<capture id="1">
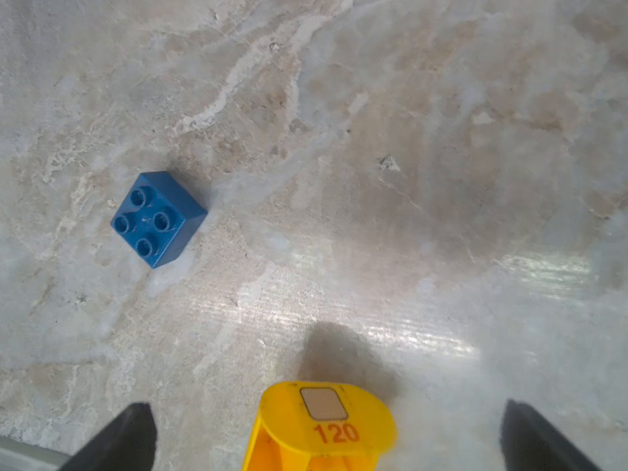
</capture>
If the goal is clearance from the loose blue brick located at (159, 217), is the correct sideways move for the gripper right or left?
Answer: right
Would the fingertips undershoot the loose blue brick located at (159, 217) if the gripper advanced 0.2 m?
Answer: no
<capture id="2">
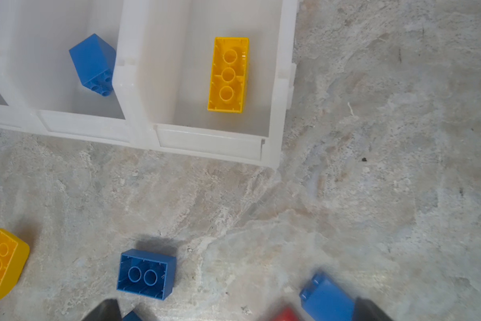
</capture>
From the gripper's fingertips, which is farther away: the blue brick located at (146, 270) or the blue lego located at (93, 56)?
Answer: the blue lego
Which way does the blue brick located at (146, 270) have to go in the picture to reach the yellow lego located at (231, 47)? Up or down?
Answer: up
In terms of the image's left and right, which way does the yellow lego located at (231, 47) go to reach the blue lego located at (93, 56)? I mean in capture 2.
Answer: left
